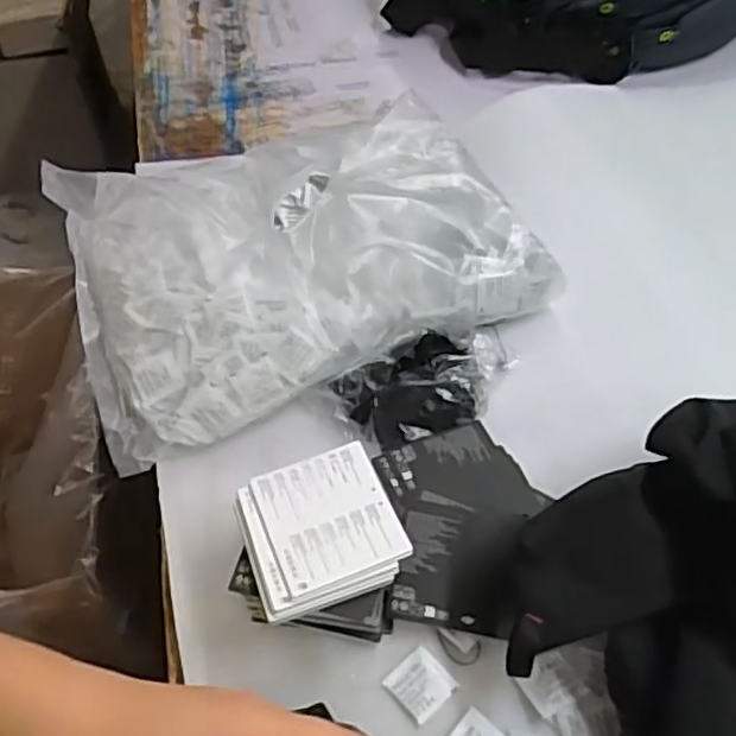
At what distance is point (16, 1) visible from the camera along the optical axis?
1.897m

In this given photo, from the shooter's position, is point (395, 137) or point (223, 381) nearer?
point (223, 381)

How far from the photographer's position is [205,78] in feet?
3.653

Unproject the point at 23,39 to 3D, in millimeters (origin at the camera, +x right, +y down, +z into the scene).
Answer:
(-879, -837, 1920)

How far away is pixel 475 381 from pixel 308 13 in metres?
0.875

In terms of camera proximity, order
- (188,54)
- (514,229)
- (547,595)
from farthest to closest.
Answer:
(188,54), (514,229), (547,595)

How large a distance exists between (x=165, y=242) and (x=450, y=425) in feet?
1.098

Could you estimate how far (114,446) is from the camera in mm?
657

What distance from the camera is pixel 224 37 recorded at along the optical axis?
1.201 meters

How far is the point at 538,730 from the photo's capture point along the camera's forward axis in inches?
20.55

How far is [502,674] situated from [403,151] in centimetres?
56.9

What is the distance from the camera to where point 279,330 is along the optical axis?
67.9 cm

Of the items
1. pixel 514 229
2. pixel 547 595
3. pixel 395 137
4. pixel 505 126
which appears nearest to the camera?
pixel 547 595

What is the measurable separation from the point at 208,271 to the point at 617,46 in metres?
0.734

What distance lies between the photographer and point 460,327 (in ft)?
2.414

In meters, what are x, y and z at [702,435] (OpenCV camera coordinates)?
(0.235, 0.047, 0.529)

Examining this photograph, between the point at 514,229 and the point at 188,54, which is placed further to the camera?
the point at 188,54

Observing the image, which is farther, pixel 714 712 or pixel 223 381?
pixel 223 381

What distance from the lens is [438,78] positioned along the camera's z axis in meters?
1.115

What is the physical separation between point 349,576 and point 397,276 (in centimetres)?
31.1

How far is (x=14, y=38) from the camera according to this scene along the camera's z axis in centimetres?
192.4

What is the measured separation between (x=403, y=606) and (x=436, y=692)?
0.209 feet

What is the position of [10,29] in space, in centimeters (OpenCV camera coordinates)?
(-90.5, -85.7, 190.3)
